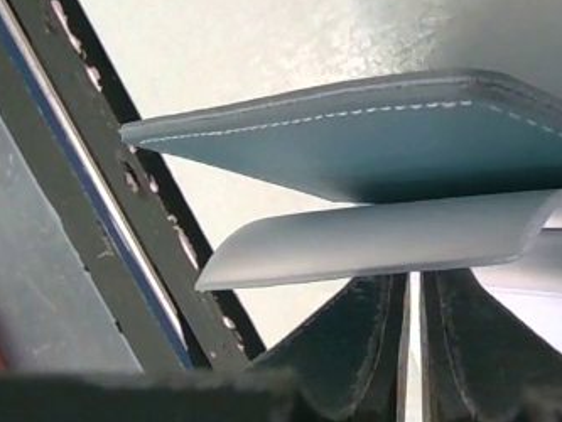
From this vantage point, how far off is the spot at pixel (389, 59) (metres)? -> Estimated at 0.172 m.
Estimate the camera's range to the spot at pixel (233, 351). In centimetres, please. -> Its depth is about 32.0 cm.
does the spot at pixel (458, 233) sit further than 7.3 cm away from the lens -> yes
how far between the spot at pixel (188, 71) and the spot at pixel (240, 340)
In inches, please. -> I get 4.7 in.
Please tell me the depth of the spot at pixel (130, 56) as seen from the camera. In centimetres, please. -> Maybe 27.4 cm.
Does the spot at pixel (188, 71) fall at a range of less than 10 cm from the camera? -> no
